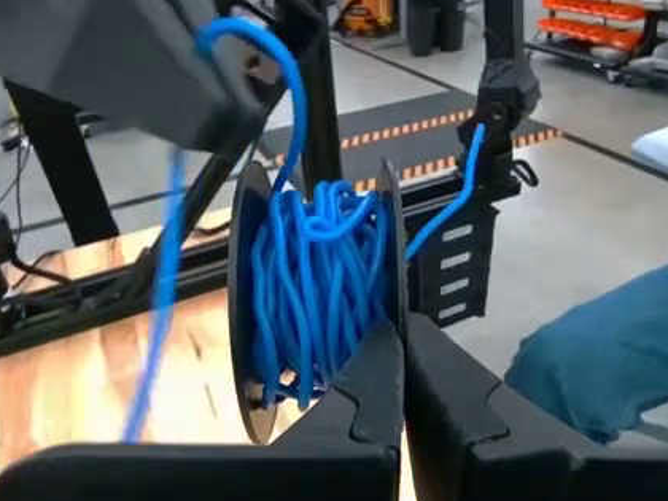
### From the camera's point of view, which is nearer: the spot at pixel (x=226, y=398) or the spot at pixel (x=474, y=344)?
the spot at pixel (x=226, y=398)

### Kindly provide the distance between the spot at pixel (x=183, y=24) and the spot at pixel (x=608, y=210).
2.268 metres

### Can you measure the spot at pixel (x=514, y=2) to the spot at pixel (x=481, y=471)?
0.655 metres

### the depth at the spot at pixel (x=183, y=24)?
0.116 metres

